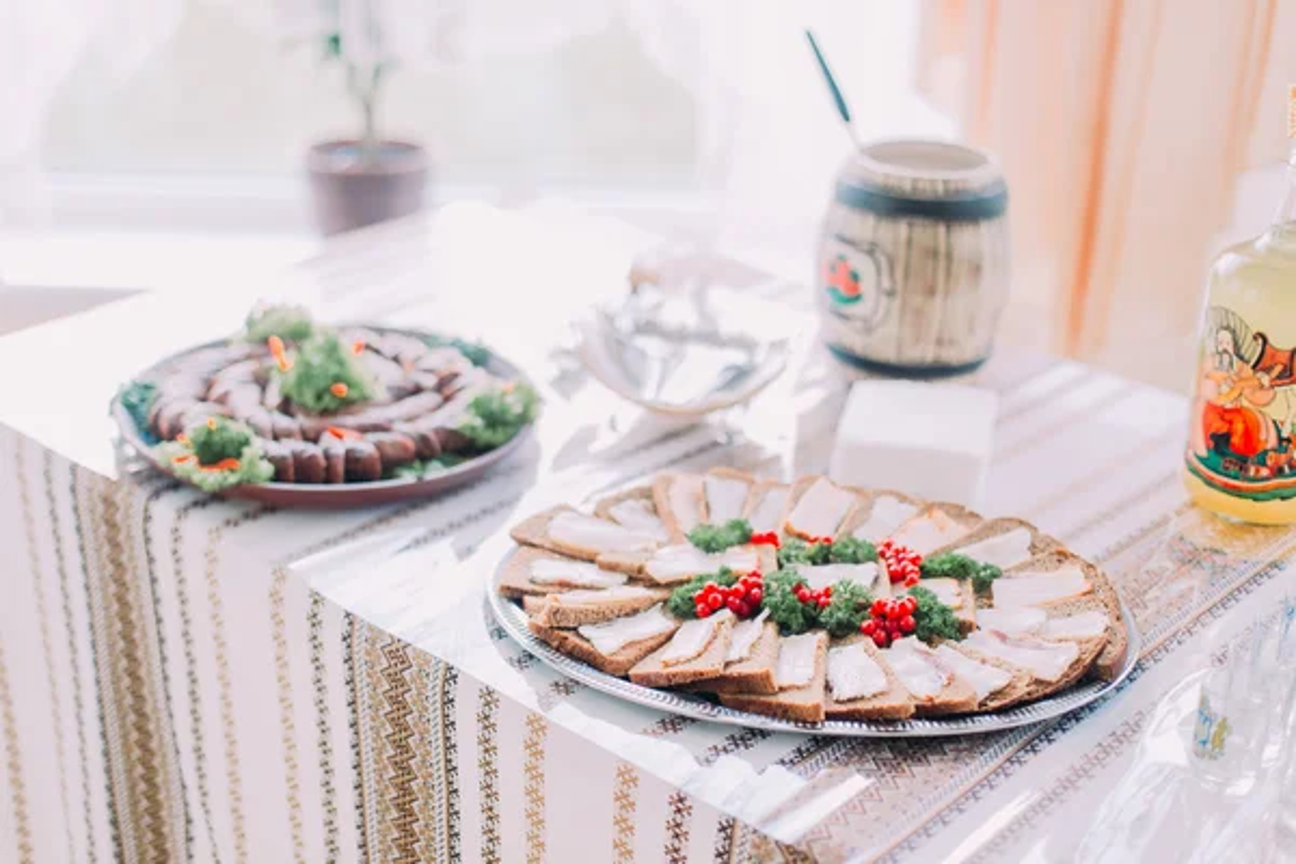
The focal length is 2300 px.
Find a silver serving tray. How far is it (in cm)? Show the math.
Location: (843, 729)
Edge pixels: (500, 625), (1102, 696)
Size in the image = sqrt((1102 - 500)^2 + (696 - 625)^2) = 606 px
Actual size: about 35.8 cm
Distance = focal length * actual size / size in the image = 2300 * 35.8 / 606 = 135.9 cm
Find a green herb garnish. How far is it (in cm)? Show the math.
Location: (325, 376)
Edge pixels: (284, 372), (372, 383)
Size in the image = sqrt((372 - 284)^2 + (383 - 372)^2) = 89 px
Actual size: about 6.5 cm
Distance = focal length * actual size / size in the image = 2300 * 6.5 / 89 = 168.0 cm
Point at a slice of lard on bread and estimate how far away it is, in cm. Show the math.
Location: (579, 534)
Edge pixels: (513, 528), (657, 545)
Size in the image = sqrt((657 - 513)^2 + (545 - 528)^2) = 145 px
Actual size: about 9.7 cm
Distance = focal length * actual size / size in the image = 2300 * 9.7 / 145 = 153.9 cm
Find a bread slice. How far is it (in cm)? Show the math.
Location: (592, 653)
Edge pixels: (532, 631), (664, 644)
Size in the image = sqrt((664 - 532)^2 + (644 - 631)^2) = 133 px
Actual size: about 8.0 cm
Distance = focal length * actual size / size in the image = 2300 * 8.0 / 133 = 138.3 cm
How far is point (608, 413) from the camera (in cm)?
177.2
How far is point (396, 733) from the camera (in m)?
1.465
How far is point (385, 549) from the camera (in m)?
1.550
